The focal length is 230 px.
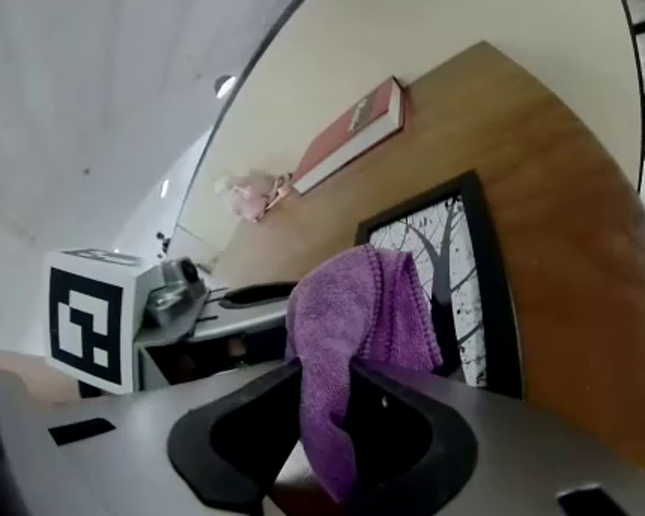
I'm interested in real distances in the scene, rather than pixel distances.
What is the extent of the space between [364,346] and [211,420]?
0.072 m

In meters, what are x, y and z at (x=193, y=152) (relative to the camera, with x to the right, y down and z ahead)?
(-2.870, -2.304, 4.325)

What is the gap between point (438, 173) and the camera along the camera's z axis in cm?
18.7

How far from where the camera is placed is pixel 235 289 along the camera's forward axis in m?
0.177

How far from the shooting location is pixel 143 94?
9.664 feet

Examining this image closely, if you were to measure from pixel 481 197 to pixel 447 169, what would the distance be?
7.2cm

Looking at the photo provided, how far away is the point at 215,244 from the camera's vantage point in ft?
4.261

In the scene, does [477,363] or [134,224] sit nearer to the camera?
[477,363]

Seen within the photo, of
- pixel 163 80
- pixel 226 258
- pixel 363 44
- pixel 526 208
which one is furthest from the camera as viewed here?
pixel 163 80

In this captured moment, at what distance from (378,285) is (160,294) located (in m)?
0.125

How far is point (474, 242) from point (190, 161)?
18.343 ft

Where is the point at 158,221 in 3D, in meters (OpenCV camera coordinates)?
(-3.404, -0.723, 4.080)

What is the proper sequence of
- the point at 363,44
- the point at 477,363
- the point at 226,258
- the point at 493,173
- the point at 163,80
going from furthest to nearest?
the point at 163,80, the point at 226,258, the point at 363,44, the point at 493,173, the point at 477,363

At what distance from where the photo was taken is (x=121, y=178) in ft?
10.698

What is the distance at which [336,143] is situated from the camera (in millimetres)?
356

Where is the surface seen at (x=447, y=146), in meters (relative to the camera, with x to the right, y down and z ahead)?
(0.125, -0.111, 0.195)

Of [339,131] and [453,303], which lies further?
[339,131]

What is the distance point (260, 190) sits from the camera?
63.2 centimetres

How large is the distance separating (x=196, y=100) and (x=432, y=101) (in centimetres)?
551.6

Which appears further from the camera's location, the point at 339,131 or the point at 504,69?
the point at 339,131

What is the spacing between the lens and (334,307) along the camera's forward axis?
10.5cm

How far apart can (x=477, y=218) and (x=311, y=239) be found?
0.223m

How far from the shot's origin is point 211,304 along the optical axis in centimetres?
14.1
